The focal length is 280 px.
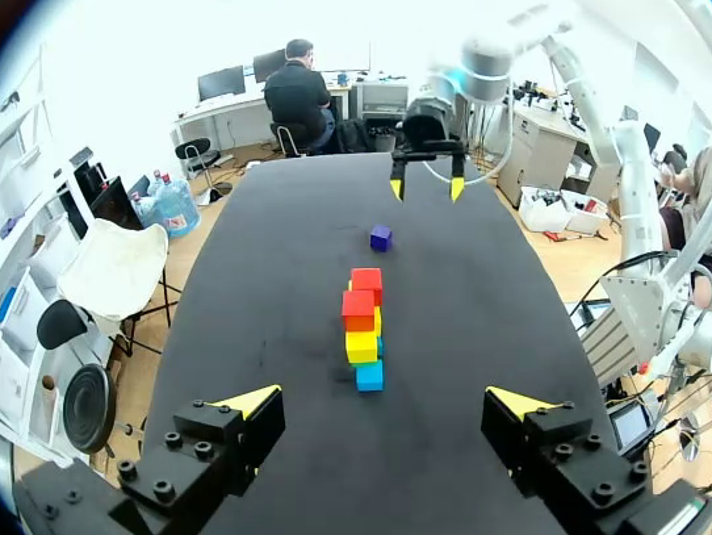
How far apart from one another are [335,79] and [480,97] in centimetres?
236.6

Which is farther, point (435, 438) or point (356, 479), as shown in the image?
point (435, 438)

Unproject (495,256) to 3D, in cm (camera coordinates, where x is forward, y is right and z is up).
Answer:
(47.3, 26.1, 2.3)

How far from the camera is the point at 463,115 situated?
96.87 inches

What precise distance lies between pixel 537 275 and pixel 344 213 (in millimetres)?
409

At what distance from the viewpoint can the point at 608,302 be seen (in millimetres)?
811

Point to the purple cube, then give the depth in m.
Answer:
(381, 238), 0.473 m

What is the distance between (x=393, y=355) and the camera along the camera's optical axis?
0.351 m

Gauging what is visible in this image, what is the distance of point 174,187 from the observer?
1.652 m

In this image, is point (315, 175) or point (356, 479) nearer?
point (356, 479)

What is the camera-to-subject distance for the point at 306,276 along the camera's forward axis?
1.498 ft

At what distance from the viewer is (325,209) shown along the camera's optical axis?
59.3 cm

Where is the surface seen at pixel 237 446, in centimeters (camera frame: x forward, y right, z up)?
(6.3, -3.6, -5.1)

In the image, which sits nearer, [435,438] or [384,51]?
[435,438]

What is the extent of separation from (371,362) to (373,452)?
0.110m

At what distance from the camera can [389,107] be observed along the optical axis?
255.1cm

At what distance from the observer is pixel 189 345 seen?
368 mm

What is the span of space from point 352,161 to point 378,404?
0.665 m
